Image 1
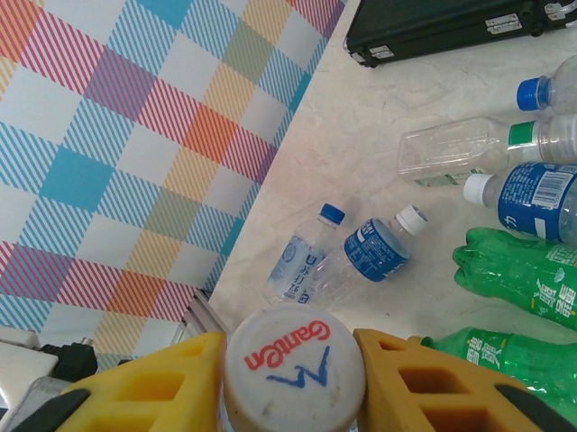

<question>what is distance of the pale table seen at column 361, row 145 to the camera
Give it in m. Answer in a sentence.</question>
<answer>Measured from the camera, the pale table seen at column 361, row 145 is 0.537 m away.</answer>
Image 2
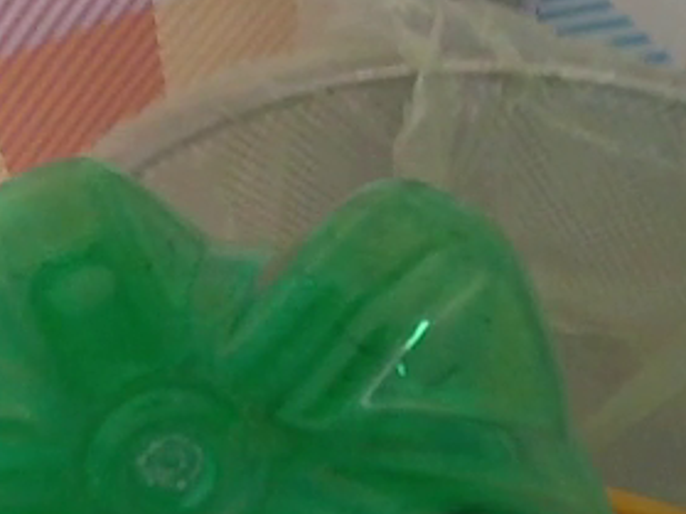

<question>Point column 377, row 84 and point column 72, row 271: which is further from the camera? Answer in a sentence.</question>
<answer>Given point column 377, row 84 and point column 72, row 271, the farther one from the lens is point column 377, row 84.</answer>
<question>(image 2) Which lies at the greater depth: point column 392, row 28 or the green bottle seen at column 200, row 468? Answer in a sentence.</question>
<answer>Between point column 392, row 28 and the green bottle seen at column 200, row 468, the more distant from the lens is point column 392, row 28.</answer>
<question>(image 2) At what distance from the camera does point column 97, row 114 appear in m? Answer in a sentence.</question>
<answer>Point column 97, row 114 lies at roughly 0.464 m from the camera.</answer>
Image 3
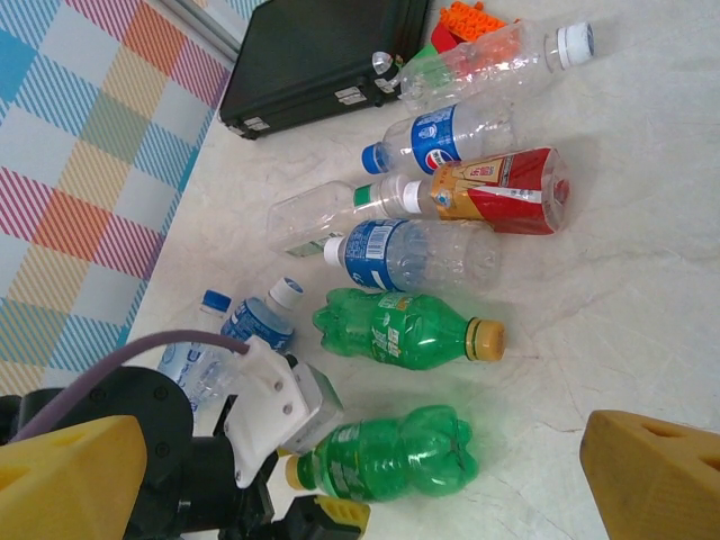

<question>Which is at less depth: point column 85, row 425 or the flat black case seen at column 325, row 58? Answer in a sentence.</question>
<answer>Of point column 85, row 425 and the flat black case seen at column 325, row 58, the one in front from the camera's view is point column 85, row 425.</answer>
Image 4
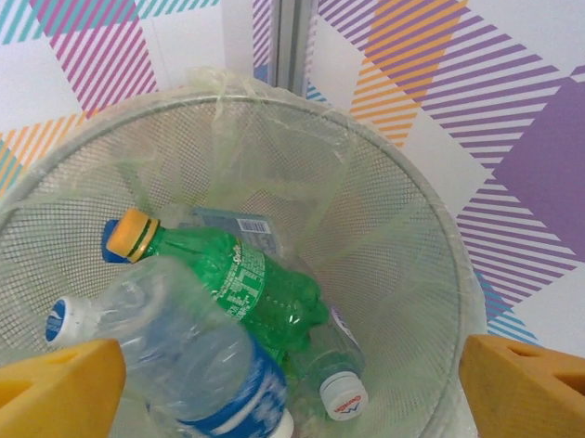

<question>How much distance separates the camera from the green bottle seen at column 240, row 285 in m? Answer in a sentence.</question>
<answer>The camera sees the green bottle seen at column 240, row 285 at a depth of 0.232 m.</answer>
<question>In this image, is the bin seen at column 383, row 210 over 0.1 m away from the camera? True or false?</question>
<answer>true</answer>
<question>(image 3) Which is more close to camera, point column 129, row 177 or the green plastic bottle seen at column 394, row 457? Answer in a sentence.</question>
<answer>Weighing point column 129, row 177 against the green plastic bottle seen at column 394, row 457 for camera distance, the nearer is the green plastic bottle seen at column 394, row 457.</answer>
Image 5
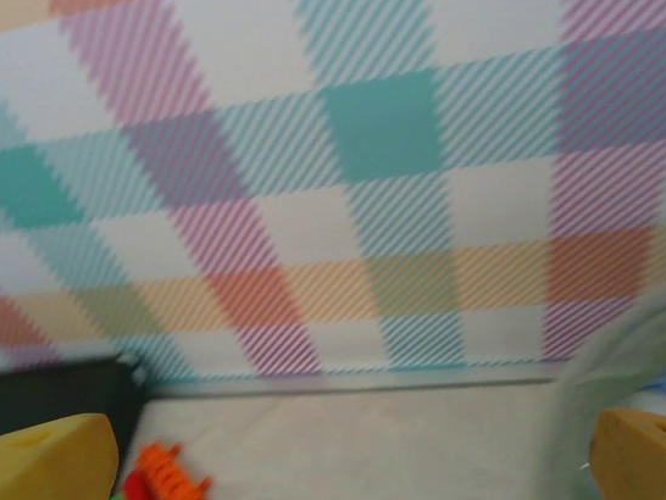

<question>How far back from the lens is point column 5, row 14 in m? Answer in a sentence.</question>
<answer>In camera coordinates, point column 5, row 14 has a depth of 0.353 m.</answer>
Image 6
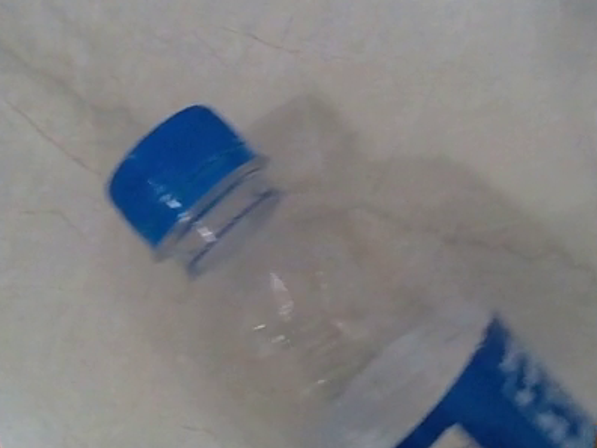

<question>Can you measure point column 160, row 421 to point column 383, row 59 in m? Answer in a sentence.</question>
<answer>Point column 160, row 421 and point column 383, row 59 are 0.114 m apart.</answer>
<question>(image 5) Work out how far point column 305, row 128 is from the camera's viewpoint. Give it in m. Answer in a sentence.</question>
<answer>The distance from the camera to point column 305, row 128 is 0.387 m.</answer>
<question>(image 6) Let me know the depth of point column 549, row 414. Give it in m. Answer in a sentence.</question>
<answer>Looking through the camera, point column 549, row 414 is about 0.111 m away.</answer>
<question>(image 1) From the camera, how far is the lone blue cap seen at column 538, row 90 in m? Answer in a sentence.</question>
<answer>The distance between the lens and the lone blue cap seen at column 538, row 90 is 0.329 m.</answer>
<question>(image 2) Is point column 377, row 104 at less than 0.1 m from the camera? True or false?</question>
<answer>false</answer>
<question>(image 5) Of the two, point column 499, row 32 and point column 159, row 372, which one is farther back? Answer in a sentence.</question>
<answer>Comparing point column 499, row 32 with point column 159, row 372, the object at greater depth is point column 159, row 372.</answer>
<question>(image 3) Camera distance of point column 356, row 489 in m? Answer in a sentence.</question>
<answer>The camera is separated from point column 356, row 489 by 0.318 m.</answer>
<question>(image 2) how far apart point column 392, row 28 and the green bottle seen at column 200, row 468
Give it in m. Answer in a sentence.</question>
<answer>The straight-line distance between point column 392, row 28 and the green bottle seen at column 200, row 468 is 0.195 m.</answer>
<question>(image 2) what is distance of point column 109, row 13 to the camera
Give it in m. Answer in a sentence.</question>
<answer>The camera's distance to point column 109, row 13 comes out to 0.419 m.</answer>
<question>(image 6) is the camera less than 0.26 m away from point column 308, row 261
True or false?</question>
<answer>true</answer>
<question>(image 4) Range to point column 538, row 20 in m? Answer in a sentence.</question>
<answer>The z-distance from the camera to point column 538, row 20 is 0.222 m.</answer>
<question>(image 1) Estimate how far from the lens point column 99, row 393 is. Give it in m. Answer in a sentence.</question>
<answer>The z-distance from the camera to point column 99, row 393 is 0.061 m.</answer>
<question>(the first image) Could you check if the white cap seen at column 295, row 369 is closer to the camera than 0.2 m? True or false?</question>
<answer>true</answer>
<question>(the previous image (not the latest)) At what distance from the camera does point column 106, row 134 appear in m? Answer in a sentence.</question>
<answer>The distance from the camera to point column 106, row 134 is 0.411 m.</answer>
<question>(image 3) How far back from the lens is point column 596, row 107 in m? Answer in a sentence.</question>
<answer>The estimated depth of point column 596, row 107 from the camera is 0.360 m.</answer>
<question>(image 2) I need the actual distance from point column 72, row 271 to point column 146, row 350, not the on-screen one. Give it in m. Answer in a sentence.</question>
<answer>The straight-line distance between point column 72, row 271 and point column 146, row 350 is 0.008 m.</answer>
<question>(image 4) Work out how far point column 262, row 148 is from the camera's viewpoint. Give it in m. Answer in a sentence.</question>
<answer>The distance between the lens and point column 262, row 148 is 0.290 m.</answer>
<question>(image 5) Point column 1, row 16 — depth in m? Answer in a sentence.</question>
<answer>Along the camera's viewing axis, point column 1, row 16 is 0.354 m out.</answer>
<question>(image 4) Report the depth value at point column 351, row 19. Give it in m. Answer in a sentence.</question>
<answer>Point column 351, row 19 has a depth from the camera of 0.366 m.</answer>
